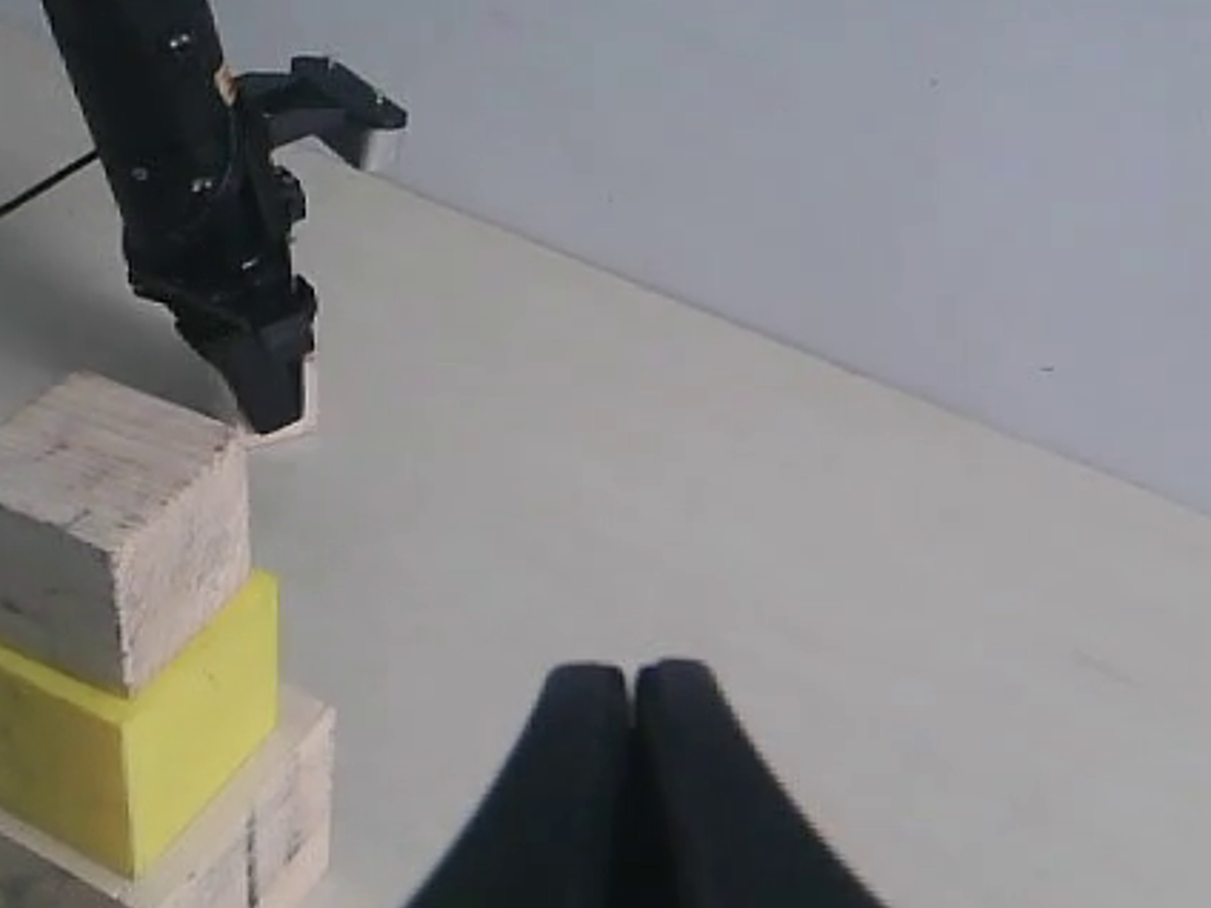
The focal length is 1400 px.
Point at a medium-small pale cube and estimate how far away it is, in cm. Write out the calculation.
Location: (92, 523)
Opposite edges: (32, 656), (154, 398)
Apparent size = sqrt((154 - 32)^2 + (656 - 398)^2) = 285 px
Physical size: about 6.7 cm
Distance = focal length * physical size / apparent size = 1400 * 6.7 / 285 = 32.9 cm
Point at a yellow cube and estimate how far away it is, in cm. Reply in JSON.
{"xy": [112, 772], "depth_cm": 34.1}
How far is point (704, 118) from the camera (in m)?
0.74
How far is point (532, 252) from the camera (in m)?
0.81
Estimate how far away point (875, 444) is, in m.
0.70
